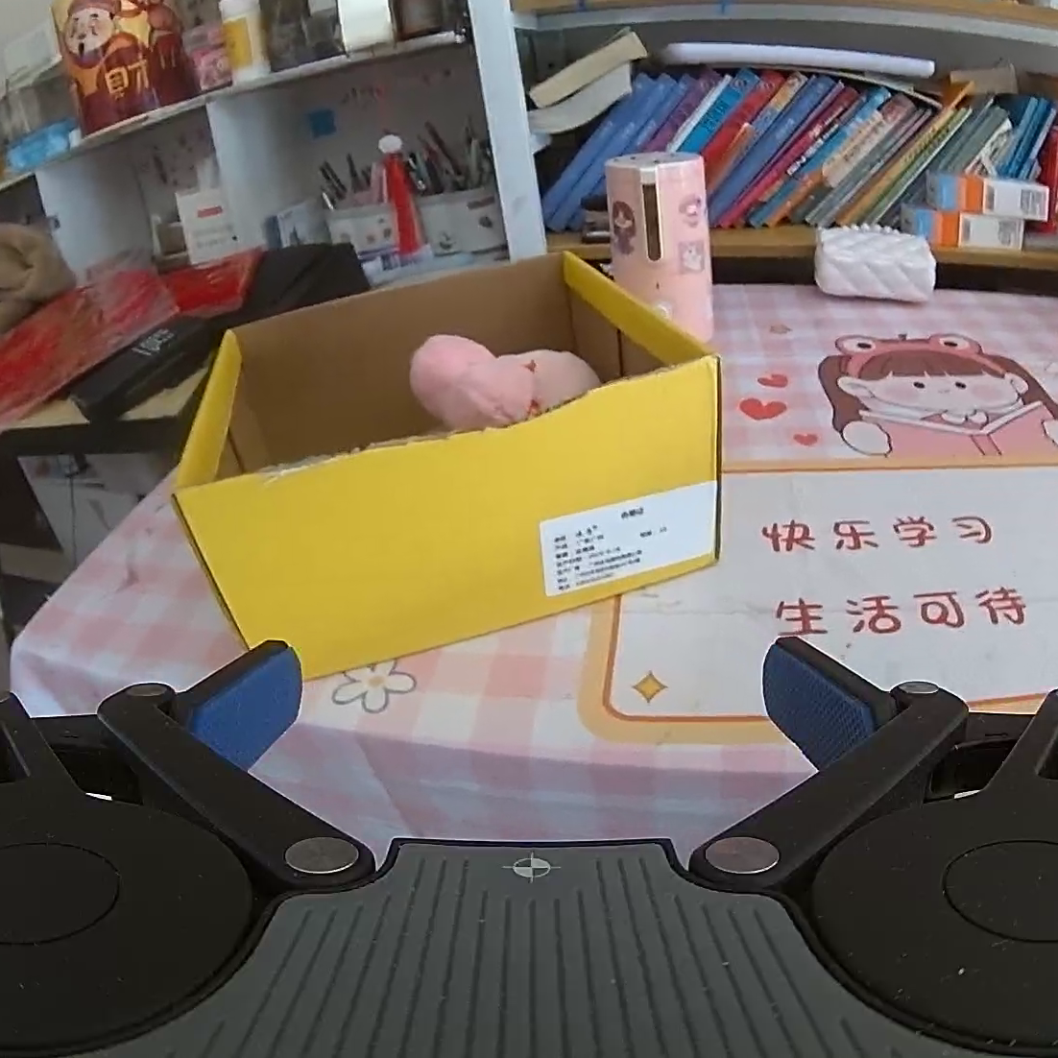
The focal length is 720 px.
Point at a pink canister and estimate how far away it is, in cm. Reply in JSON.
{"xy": [657, 193], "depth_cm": 52.2}
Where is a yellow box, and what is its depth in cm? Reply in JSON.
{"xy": [348, 531], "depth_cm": 29.3}
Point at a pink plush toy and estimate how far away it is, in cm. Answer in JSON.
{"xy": [470, 388], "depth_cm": 36.3}
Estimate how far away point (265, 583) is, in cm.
29.5
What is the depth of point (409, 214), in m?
0.78
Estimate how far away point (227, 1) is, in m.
0.72
